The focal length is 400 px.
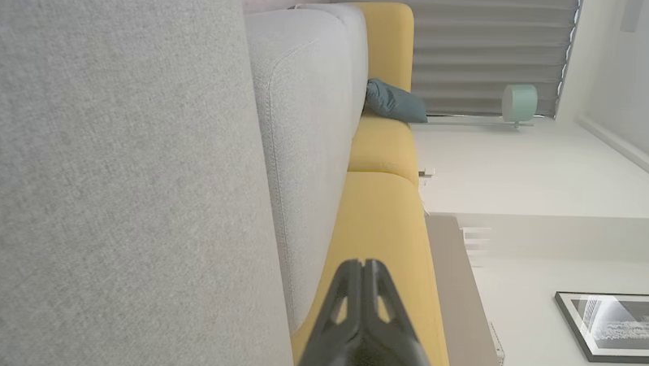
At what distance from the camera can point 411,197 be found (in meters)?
1.597

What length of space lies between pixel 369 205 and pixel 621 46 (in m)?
3.068

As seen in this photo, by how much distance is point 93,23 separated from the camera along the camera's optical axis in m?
0.187

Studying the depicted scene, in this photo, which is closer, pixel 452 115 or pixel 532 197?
pixel 532 197

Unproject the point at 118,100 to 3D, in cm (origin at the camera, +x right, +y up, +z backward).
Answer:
(-9.6, 3.8, -19.9)

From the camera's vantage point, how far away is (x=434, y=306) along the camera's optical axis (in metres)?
1.010

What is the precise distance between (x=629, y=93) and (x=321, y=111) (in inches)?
127.01

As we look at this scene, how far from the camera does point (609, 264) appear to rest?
2.015 meters

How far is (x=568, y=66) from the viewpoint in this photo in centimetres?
347.9

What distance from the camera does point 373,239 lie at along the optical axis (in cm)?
125.8

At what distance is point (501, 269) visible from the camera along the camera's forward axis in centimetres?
202.3

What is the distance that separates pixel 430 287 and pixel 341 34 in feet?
2.948

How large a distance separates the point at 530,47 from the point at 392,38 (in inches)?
61.20

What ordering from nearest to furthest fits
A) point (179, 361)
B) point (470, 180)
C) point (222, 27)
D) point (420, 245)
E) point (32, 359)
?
point (32, 359) < point (179, 361) < point (222, 27) < point (420, 245) < point (470, 180)

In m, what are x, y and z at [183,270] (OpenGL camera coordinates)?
(-0.086, -0.054, -0.246)

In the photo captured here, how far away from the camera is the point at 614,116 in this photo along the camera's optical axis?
123.90 inches

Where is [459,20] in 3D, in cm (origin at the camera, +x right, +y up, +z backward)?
(117.1, 139.8, -353.2)

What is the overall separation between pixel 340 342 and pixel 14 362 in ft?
0.444

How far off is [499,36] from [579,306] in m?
2.626

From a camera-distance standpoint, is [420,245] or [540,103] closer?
[420,245]

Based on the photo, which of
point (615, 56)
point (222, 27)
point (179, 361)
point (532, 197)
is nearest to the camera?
point (179, 361)

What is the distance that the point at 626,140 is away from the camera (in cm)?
295.2

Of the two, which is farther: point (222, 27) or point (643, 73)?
point (643, 73)
